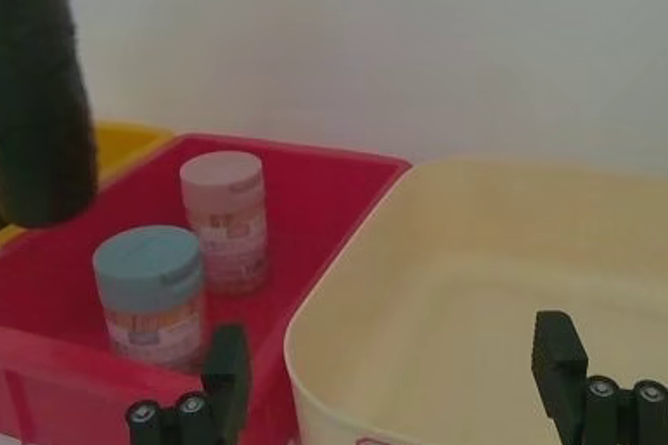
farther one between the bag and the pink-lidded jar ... The pink-lidded jar.
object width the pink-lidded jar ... 4.5 cm.
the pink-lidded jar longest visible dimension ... 8.6 cm.
